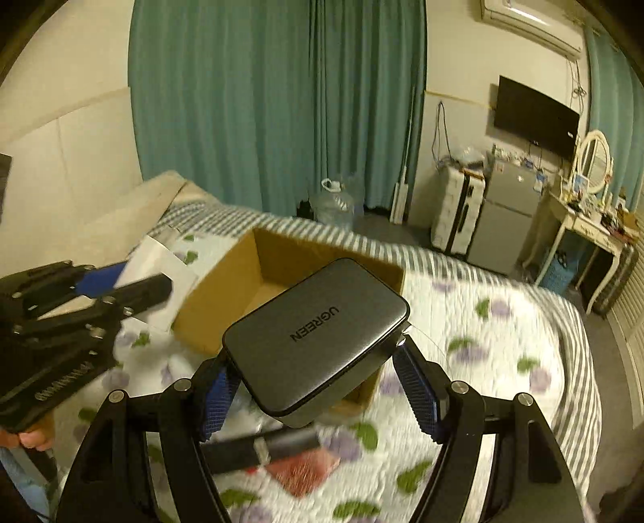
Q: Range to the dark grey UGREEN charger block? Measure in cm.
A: 8.3 centimeters
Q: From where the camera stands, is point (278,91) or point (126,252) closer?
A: point (126,252)
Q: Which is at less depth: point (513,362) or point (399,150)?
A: point (513,362)
